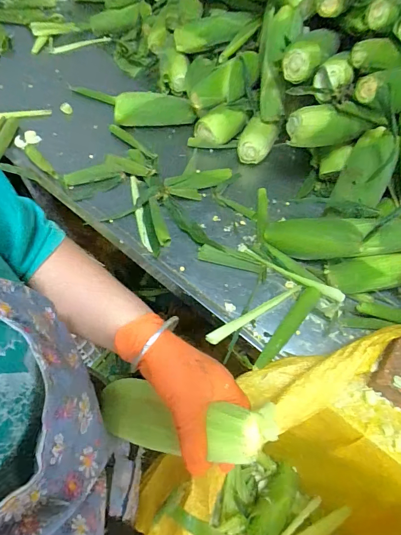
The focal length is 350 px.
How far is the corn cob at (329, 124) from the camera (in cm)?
65.3
